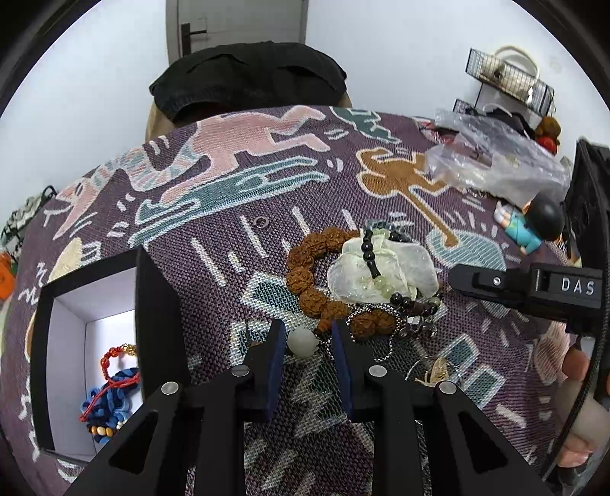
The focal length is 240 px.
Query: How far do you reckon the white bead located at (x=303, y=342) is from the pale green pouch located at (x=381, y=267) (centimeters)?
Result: 6.7 cm.
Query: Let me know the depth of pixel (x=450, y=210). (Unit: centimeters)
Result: 23.8 cm.
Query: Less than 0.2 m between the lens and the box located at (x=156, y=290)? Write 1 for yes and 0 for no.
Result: 1
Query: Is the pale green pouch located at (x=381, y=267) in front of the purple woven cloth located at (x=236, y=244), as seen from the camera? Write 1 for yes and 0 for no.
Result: 1
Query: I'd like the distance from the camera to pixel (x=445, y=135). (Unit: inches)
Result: 13.2 in.
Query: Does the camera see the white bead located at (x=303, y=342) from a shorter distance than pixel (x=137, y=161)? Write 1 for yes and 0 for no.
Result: 1
